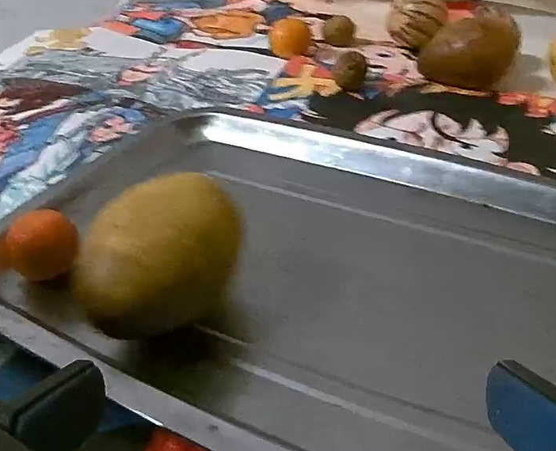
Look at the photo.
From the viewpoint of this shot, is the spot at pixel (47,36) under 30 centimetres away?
no
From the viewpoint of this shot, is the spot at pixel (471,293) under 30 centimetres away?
yes
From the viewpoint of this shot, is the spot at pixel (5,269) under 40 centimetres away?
yes
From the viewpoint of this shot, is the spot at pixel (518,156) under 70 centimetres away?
yes
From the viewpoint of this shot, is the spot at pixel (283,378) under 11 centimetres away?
no
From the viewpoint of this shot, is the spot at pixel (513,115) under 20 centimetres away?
no
